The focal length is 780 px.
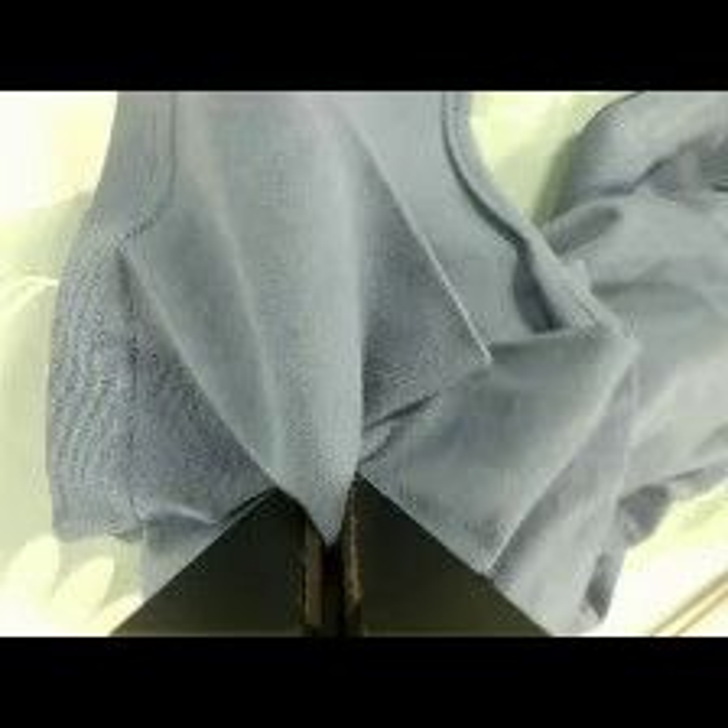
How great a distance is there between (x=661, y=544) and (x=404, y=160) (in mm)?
263

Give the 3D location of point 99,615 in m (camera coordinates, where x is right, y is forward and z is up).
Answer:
(-0.074, 0.239, -0.073)

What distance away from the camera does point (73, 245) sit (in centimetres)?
18.7

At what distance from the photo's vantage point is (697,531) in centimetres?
41.1

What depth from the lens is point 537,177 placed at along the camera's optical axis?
0.274 metres

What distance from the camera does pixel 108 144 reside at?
188 millimetres

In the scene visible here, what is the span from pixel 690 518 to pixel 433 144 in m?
0.267

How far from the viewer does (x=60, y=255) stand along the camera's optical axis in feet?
0.649

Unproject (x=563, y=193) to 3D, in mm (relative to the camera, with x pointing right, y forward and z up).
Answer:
(80, 280, 66)

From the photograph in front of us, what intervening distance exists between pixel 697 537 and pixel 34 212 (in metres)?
0.367

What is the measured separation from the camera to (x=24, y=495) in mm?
214

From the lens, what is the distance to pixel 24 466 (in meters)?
0.211

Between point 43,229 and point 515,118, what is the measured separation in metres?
0.156

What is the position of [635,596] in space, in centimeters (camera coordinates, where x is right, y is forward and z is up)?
(15.2, 40.0, -11.3)

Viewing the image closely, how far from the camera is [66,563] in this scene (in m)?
0.228

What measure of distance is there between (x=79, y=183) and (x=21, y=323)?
0.038 m

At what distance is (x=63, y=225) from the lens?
19.6cm
